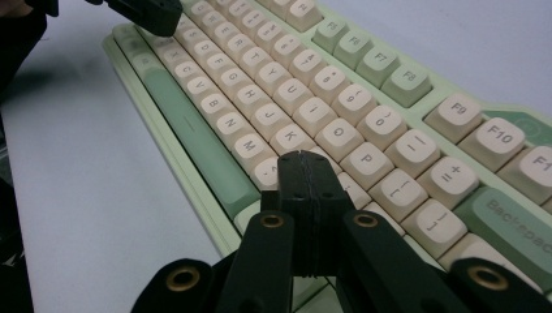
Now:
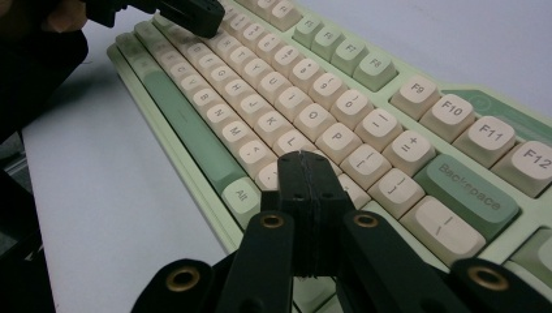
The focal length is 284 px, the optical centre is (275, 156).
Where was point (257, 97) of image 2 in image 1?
[273, 106]
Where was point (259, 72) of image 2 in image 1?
[276, 78]
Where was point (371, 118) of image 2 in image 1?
[406, 139]
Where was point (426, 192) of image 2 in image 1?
[469, 229]
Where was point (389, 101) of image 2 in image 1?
[424, 119]
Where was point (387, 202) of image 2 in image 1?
[426, 240]
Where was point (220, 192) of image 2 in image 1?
[232, 216]
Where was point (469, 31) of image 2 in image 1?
[500, 42]
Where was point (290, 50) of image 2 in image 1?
[312, 55]
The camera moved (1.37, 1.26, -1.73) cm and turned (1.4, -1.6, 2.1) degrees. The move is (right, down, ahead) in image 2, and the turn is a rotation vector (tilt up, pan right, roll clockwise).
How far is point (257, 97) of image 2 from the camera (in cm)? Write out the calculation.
Same point in image 1: (273, 106)
Lens distortion: small
Without the rotation = (273, 106) rotated by (-1.4, 1.6, -2.1) degrees = (279, 113)
Disparity in x = 279 − 257 = 22 px
Pixels from centre = 279 − 275 = 4 px
Depth = (focal length × move right − pixels from centre × move ahead) / disparity = (284 × 1.37 − 4 × (-1.73)) / 22 = (389.08 − (-6.92)) / 22 = 396 / 22 = 18.0 cm
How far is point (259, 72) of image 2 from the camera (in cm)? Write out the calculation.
Same point in image 1: (276, 78)
Lens distortion: small
Without the rotation = (276, 78) rotated by (-1.4, 1.6, -2.1) degrees = (281, 85)
Disparity in x = 281 − 259 = 22 px
Pixels from centre = 281 − 275 = 6 px
Depth = (focal length × move right − pixels from centre × move ahead) / disparity = (284 × 1.37 − 6 × (-1.73)) / 22 = (389.08 − (-10.38)) / 22 = 399.46 / 22 = 18.2 cm
